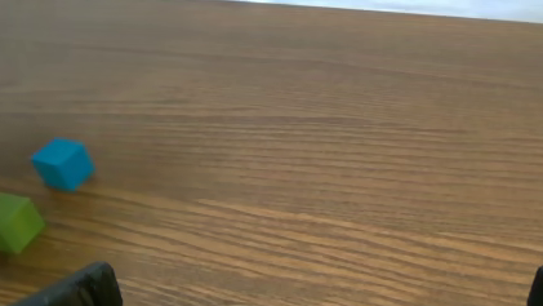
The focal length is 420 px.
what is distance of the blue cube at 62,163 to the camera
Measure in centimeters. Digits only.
30.3
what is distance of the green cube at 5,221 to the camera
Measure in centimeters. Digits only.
26.0
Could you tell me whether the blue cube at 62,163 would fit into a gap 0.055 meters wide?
yes
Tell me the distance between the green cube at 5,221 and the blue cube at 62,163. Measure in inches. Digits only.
2.2
